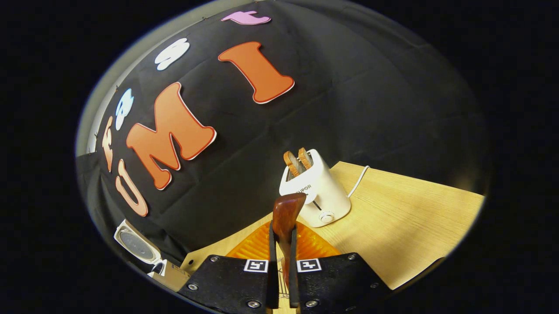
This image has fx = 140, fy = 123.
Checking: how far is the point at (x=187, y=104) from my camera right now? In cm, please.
33.7 cm

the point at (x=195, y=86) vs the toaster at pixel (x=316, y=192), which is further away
the point at (x=195, y=86)

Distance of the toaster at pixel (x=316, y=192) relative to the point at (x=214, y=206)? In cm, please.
35.0 cm

